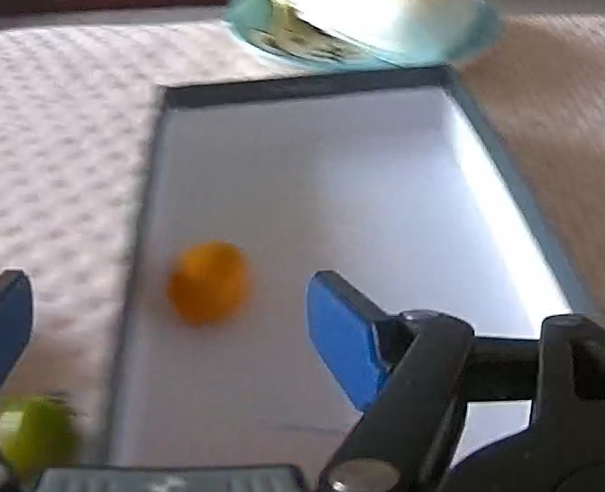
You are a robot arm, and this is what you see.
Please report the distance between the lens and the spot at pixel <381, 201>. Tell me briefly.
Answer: 35.1 cm.
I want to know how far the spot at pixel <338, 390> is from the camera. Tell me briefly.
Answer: The depth is 26.1 cm.
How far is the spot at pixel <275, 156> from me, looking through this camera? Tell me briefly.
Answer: That's 38.0 cm.
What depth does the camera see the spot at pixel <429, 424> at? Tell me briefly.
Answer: It's roughly 7.3 cm from the lens.
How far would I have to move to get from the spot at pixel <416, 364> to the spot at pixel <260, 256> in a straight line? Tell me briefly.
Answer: They're about 23.6 cm apart.
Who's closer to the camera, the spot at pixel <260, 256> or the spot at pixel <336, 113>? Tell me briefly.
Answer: It's the spot at pixel <260, 256>.
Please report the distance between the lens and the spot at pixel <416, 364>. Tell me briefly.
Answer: About 8.6 cm.
